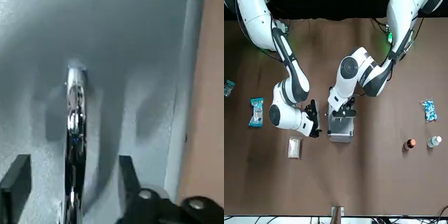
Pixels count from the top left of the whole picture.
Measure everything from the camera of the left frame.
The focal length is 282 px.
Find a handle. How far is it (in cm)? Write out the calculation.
Location: (75, 138)
Edges: (65, 156), (85, 157)
Size in pixels = √((85 - 65)² + (157 - 156)²) = 20 px
Actual size ≈ 1.0 cm
Distance = focal length · actual size / size in pixels = 282 · 1.0 / 20 = 14.1 cm
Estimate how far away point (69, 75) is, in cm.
15.8
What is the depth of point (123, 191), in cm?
12.1
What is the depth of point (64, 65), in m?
0.16
